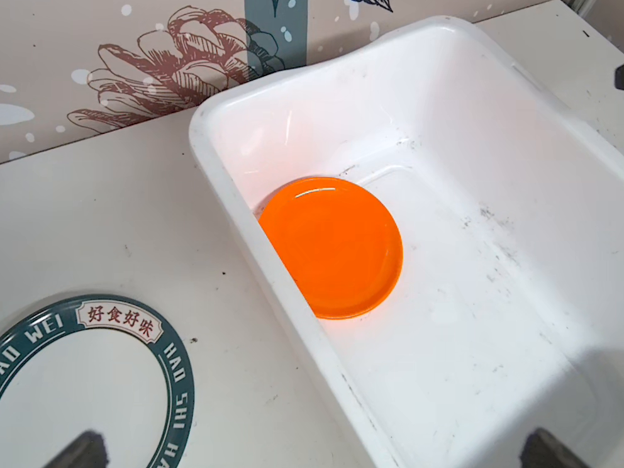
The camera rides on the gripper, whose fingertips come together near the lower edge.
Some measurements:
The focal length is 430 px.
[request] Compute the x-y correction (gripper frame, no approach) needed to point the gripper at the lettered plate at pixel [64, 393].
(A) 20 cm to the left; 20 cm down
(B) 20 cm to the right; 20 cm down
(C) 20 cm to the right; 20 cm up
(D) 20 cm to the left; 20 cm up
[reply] A
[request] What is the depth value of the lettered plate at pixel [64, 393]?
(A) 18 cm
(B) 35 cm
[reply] B
